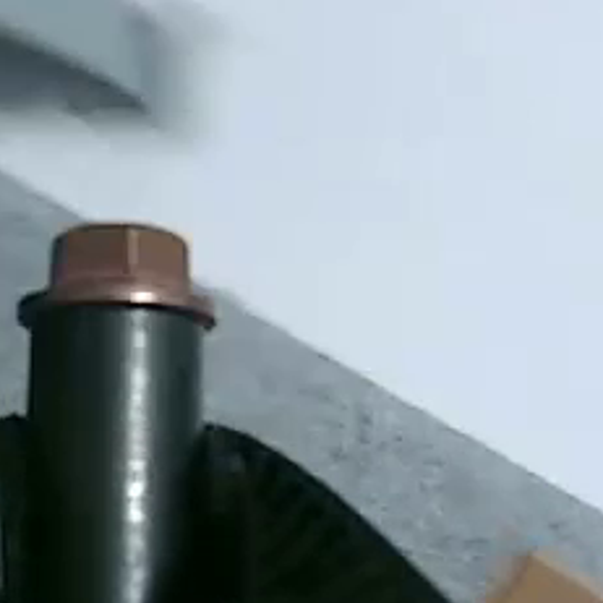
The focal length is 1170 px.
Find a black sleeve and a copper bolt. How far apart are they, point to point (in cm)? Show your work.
Black sleeve: pixel (113, 473), depth ~ 11.6 cm
Copper bolt: pixel (118, 267), depth ~ 12.4 cm
Difference in the image plane ~ 2.0 cm
Depth difference = 12.4 - 11.6 = 0.8 cm
Distance = sqrt(difference in the image plane**2 + depth difference**2) = sqrt(2.0**2 + 0.8**2) = 2.2 cm
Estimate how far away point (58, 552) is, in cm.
11.4
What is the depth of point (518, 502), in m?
0.450
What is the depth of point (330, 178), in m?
0.490
